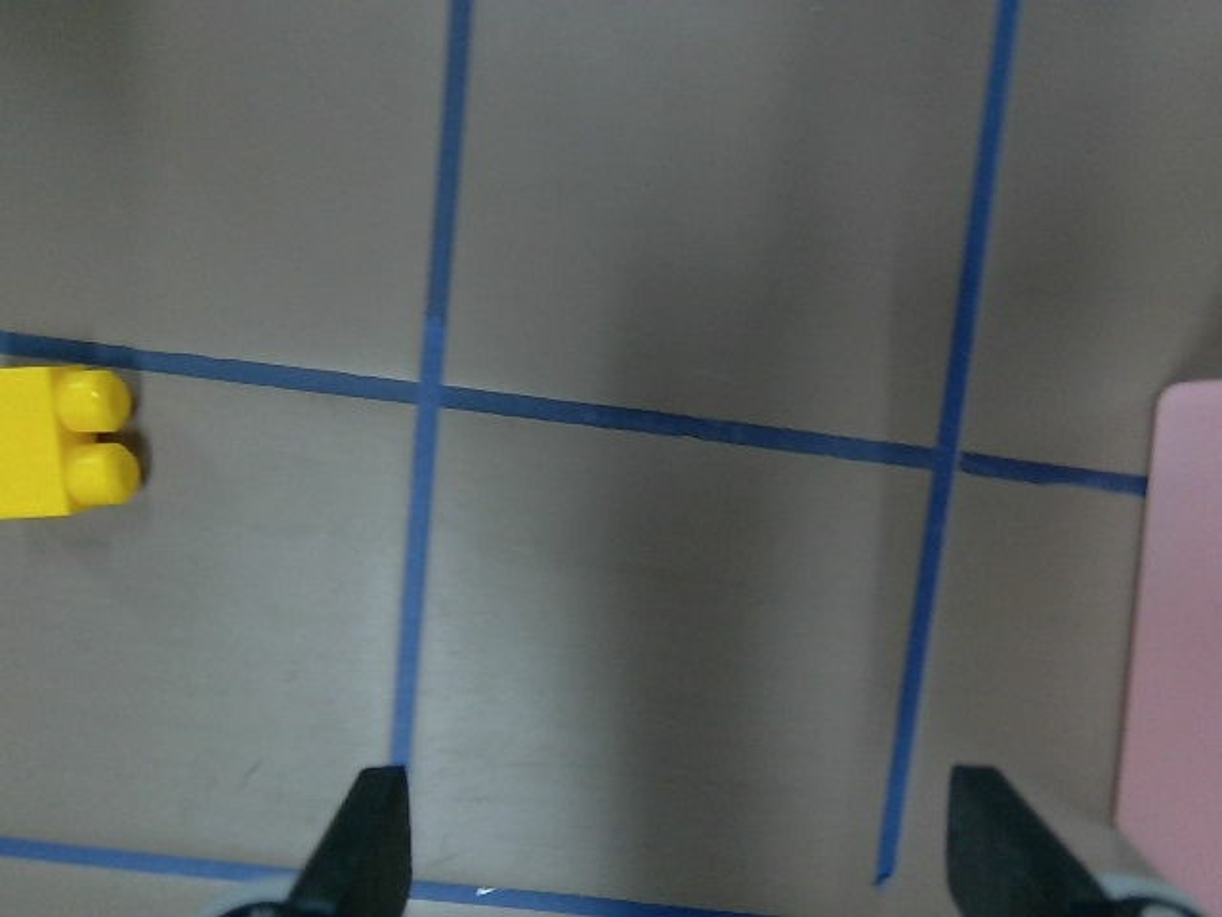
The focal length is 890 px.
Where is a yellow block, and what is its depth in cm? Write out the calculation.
Location: (58, 472)
Edge pixels: (69, 367), (69, 512)
Apparent span = 512 − 367 = 145 px
Physical span ≈ 6.1 cm
Distance from the camera = focal length × physical span ÷ apparent span = 890 × 6.1 ÷ 145 = 37.4 cm
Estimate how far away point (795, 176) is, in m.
0.384
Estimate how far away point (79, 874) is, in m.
0.423
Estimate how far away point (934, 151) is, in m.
0.383
